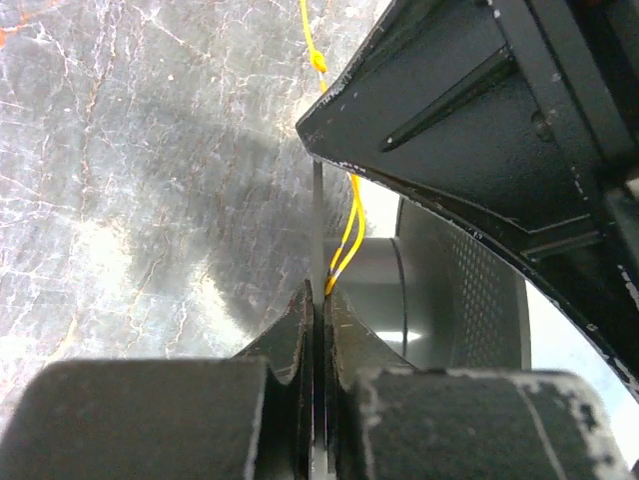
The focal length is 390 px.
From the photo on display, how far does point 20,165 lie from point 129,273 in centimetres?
8.8

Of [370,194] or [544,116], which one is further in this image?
[370,194]

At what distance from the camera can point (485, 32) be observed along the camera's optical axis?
0.07 metres

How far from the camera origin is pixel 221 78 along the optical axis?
259 mm

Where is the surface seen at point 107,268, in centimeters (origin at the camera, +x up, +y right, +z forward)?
(-1.8, -14.5, 25.7)

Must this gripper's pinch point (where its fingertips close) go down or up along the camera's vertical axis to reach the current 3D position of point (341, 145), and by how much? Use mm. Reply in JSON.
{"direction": "up", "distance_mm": 48}

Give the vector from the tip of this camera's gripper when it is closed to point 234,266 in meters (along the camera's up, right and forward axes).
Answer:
(0.000, -0.066, 0.141)

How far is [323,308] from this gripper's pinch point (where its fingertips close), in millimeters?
34

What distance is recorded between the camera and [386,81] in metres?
0.10

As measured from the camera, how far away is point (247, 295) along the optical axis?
29.9 centimetres

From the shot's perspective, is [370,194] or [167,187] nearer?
[167,187]

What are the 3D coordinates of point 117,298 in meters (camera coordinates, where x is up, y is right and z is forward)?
(-0.039, -0.141, 0.264)

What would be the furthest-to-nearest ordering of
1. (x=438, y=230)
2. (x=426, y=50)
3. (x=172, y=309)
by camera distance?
1. (x=172, y=309)
2. (x=438, y=230)
3. (x=426, y=50)

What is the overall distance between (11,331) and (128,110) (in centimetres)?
15.7

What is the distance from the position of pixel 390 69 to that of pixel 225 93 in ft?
0.64

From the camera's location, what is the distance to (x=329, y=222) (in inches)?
12.28

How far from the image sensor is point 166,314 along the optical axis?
0.28m

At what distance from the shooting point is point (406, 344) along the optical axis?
6.53 inches

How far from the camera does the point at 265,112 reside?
275mm

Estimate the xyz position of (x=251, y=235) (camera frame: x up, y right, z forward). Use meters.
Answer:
(0.004, -0.055, 0.290)

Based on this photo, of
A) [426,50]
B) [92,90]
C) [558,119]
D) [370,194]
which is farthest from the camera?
[370,194]

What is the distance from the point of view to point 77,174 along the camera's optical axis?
23.9cm

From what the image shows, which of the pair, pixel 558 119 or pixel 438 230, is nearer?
pixel 558 119

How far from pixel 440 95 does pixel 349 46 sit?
0.23m

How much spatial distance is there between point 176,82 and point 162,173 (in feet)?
0.19

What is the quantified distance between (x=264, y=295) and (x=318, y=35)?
7.69 inches

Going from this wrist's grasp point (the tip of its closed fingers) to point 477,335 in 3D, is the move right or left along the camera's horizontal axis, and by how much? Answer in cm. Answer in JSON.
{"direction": "right", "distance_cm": 5.9}
